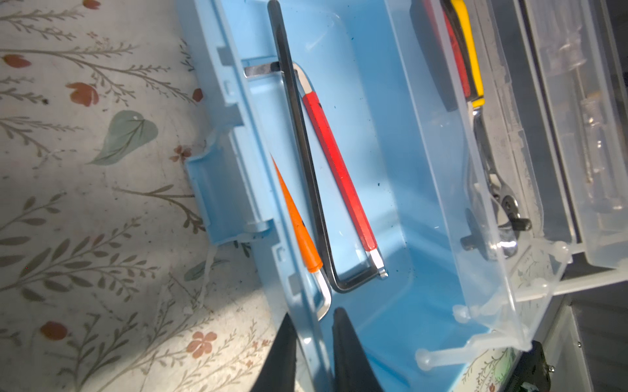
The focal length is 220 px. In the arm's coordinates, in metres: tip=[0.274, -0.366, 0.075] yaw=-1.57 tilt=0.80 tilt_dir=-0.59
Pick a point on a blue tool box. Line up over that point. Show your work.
Blue tool box: at (374, 153)
Spot straight below the gripper: (312, 324)
Error right in the image ≈ 0.094 m
Error up in the image ≈ 0.106 m
Image right, in the arm's axes = (cos(yaw), sin(yaw)) = (cos(-1.57), sin(-1.57)) = (0.001, -1.000)
Image up, in the arm's axes = (-sin(yaw), cos(yaw)) = (1.000, 0.001)
Move = error right × image right + error up × image up = 0.094 × (0.001, -1.000) + 0.106 × (1.000, 0.001) = (0.106, -0.094) m
Goal = tip + move = (0.274, -0.366) + (0.106, -0.094) = (0.380, -0.460) m
Distance to move = √(0.106² + (-0.094)²) = 0.142 m
Lined up to begin with (within 0.02 m)? 0.142 ≥ 0.02, so no
